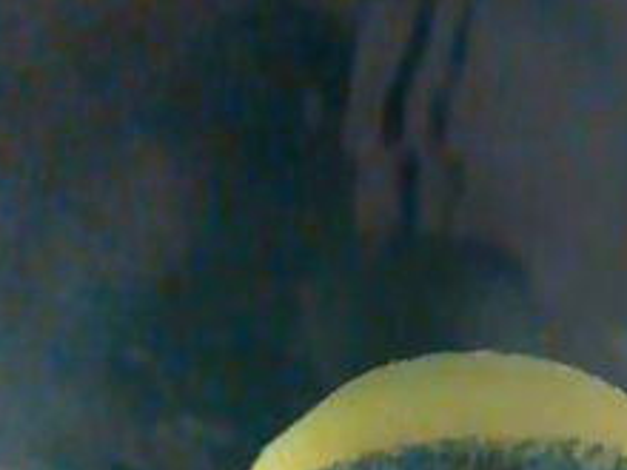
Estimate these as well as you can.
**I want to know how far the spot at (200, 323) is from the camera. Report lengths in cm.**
12.5

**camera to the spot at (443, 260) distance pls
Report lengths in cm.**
12.3

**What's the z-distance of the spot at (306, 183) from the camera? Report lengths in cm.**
12.2

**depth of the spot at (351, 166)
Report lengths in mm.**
121

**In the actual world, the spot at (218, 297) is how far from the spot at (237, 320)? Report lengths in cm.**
0.4

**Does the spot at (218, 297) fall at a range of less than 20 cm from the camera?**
yes

